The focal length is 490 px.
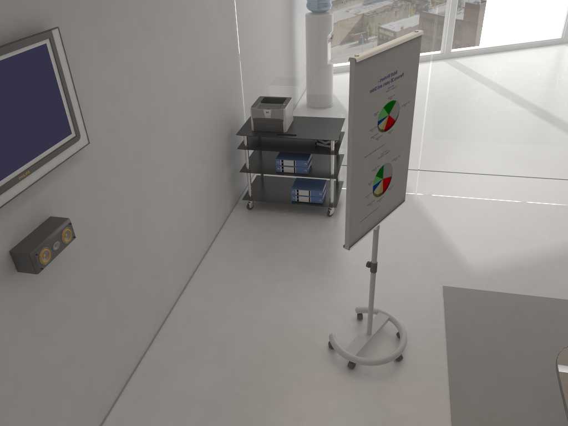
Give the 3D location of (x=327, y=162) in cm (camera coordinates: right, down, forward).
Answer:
(45, -51, 503)

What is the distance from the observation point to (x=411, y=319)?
3.71m

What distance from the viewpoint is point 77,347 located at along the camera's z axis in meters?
2.74

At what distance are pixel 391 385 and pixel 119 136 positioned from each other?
7.68 feet

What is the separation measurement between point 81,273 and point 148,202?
0.81 meters

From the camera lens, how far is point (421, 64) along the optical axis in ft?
15.1

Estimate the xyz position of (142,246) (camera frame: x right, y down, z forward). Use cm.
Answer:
(-97, 23, 337)

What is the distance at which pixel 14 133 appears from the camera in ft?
6.86

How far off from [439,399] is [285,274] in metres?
1.62

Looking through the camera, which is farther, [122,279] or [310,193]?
[310,193]

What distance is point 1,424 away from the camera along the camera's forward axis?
2238 mm

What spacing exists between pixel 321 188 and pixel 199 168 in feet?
4.27

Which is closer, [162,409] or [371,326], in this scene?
[162,409]

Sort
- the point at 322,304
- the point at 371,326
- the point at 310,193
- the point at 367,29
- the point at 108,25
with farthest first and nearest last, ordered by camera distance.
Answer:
the point at 310,193, the point at 367,29, the point at 322,304, the point at 371,326, the point at 108,25

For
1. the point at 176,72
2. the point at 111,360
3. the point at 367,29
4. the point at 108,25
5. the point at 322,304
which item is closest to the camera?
the point at 108,25

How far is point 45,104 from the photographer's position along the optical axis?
2258mm

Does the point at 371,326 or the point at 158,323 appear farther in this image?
the point at 158,323

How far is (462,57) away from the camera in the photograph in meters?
4.50

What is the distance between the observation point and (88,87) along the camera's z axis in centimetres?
265

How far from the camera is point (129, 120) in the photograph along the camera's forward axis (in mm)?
3073

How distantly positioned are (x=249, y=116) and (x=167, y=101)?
1811 mm

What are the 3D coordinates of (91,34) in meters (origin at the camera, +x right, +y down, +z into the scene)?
(-1.03, -0.96, 2.63)

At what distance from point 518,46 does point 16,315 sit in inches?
172
